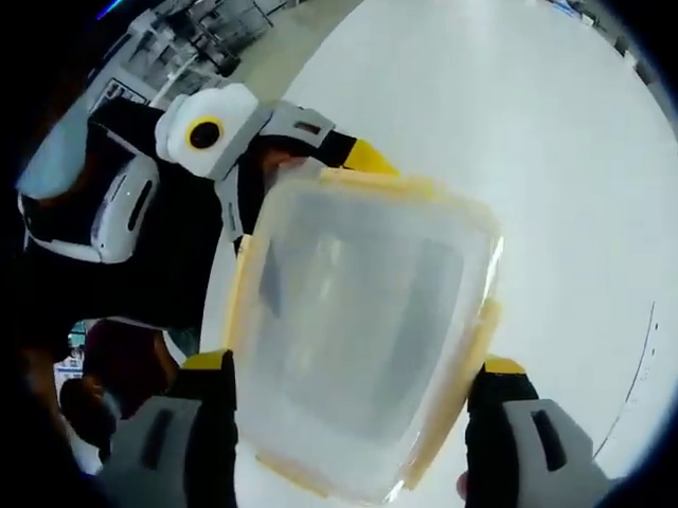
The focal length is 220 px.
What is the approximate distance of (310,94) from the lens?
25.8cm

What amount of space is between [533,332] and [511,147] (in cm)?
17.9

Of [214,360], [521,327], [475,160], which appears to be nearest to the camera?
[214,360]

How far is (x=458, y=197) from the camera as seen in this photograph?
0.576ft

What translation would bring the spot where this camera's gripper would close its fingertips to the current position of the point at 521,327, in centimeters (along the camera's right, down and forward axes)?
(13.1, 0.3, 1.3)

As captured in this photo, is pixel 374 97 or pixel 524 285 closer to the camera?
pixel 524 285

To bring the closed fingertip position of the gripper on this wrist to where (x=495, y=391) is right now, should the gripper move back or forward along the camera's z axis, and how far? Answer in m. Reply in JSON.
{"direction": "back", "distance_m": 0.064}

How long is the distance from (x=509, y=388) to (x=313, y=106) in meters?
0.341

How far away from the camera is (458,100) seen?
7.47 inches

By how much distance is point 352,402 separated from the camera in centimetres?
17.2

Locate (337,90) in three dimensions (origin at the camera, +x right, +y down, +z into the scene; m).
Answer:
(-0.019, -0.230, 0.244)

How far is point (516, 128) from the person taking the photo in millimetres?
164

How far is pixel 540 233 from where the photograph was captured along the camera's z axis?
14.6 centimetres

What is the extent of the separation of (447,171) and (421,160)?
2.8cm

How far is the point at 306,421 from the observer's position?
179 millimetres

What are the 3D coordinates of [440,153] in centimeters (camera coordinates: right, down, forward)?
(8.5, -10.0, 18.7)

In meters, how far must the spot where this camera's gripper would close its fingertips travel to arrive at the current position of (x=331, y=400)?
0.097

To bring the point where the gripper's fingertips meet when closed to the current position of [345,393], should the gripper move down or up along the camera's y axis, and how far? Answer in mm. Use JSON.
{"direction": "down", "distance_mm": 66}

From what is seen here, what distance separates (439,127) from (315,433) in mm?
342

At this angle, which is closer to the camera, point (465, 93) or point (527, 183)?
point (527, 183)

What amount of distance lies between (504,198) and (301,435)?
310mm

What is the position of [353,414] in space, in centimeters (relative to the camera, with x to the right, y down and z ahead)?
(0.2, 14.4, 16.9)

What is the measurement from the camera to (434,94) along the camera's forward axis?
199 millimetres

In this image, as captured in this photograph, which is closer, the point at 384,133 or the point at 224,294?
the point at 384,133

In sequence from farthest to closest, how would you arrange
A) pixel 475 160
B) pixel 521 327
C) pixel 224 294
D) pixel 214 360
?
pixel 224 294 > pixel 475 160 > pixel 521 327 > pixel 214 360

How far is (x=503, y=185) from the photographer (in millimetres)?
163
